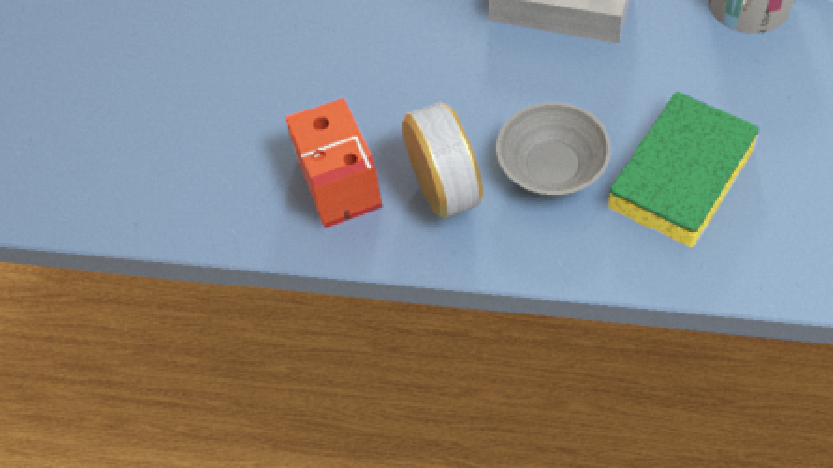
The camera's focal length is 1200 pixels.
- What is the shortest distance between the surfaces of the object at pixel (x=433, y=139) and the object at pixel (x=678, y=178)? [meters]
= 0.098
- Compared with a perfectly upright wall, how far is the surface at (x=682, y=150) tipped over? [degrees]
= 90
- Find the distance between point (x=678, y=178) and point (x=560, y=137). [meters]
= 0.104
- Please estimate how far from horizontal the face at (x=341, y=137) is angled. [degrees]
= 0
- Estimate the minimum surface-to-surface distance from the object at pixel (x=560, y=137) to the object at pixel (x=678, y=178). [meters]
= 0.011
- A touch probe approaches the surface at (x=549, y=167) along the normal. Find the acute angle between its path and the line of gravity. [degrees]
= 0
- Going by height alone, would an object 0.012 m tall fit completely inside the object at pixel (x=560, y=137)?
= Yes.
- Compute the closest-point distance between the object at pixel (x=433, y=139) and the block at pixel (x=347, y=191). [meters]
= 0.033
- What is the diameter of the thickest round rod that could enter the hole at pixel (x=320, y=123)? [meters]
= 0.013
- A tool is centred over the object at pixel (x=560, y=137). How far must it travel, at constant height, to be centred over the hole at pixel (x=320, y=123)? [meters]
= 0.180
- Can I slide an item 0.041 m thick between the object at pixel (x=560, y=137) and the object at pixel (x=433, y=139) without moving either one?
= No.
